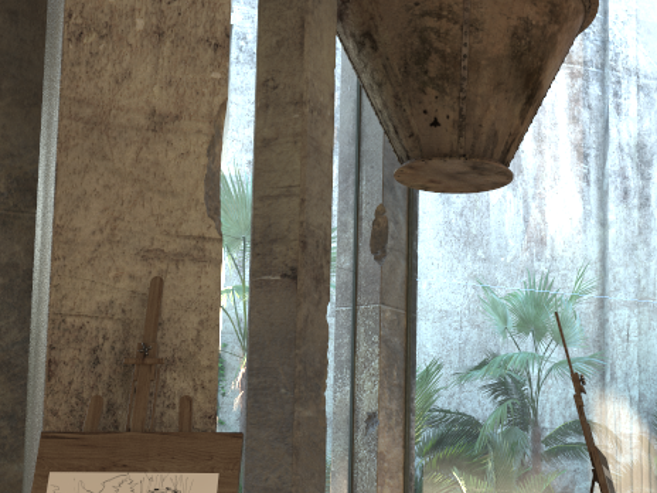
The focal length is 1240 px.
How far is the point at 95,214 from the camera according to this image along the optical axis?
482 centimetres

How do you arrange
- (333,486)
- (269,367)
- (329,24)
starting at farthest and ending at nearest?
(333,486), (329,24), (269,367)

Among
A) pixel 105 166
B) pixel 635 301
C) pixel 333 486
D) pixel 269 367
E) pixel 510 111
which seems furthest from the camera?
pixel 635 301

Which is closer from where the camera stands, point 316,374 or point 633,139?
point 316,374

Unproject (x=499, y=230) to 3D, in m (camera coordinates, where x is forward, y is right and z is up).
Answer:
(52.66, 7.21, 0.70)

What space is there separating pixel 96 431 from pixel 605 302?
50650 mm

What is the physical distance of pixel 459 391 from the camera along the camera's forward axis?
51242mm

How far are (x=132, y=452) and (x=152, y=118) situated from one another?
1371mm

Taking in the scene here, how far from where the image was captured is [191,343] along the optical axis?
482cm

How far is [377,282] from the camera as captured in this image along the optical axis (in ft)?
35.9

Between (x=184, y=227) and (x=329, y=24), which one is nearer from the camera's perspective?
(x=184, y=227)

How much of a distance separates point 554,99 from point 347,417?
2102 centimetres

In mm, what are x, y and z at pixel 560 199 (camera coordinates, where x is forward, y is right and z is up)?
(53600, 9989, 2077)

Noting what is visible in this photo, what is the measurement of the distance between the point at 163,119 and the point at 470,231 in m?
46.5

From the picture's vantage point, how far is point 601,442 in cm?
5260

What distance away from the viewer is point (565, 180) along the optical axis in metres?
53.5

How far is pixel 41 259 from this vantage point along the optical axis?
526cm

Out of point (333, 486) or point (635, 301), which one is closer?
point (333, 486)

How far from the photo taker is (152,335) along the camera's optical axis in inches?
177

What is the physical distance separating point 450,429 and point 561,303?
265 inches

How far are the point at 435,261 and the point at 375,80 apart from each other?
4380cm

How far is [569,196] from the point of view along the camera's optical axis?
179 feet

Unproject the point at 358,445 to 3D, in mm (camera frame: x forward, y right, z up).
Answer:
(10719, 257, -1719)
